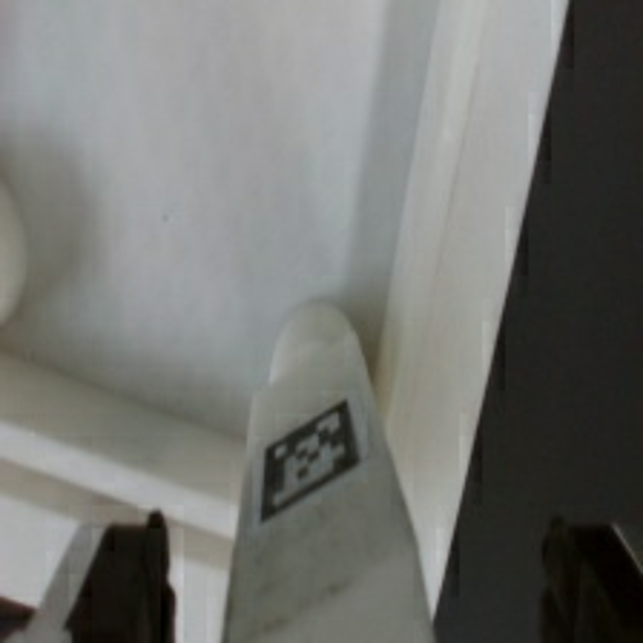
Is the spot at (618,337) nearer the camera than the spot at (334,365), or is it the reverse? Answer: the spot at (334,365)
What is the depth value of the spot at (251,305)? Give it in centimetres. Answer: around 15.4cm
Which one is more in the foreground, the spot at (495,282) or the spot at (343,466)? Answer: the spot at (343,466)
Depth to the spot at (423,432), please. Give it in centimetres. Answer: around 13.8cm
Work out how far the spot at (251,305) is from the spot at (343,466). Give it in centimetres. Answer: around 7.3cm
Give me the range from the camera to the spot at (343,210). Give it in centimetres. Answer: around 15.2cm
Estimate how far the spot at (343,210) lies from the spot at (618,337) in the physical scene. Give it in centimetres. Answer: around 10.4cm
